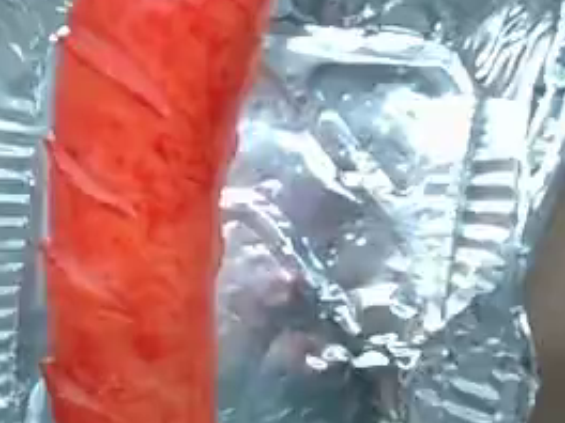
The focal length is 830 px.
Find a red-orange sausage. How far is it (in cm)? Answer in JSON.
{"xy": [148, 186], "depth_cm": 10.4}
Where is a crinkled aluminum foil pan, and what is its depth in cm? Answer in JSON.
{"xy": [394, 208], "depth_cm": 19.1}
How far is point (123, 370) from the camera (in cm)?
10.8
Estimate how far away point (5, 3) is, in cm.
18.8
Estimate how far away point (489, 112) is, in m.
0.174
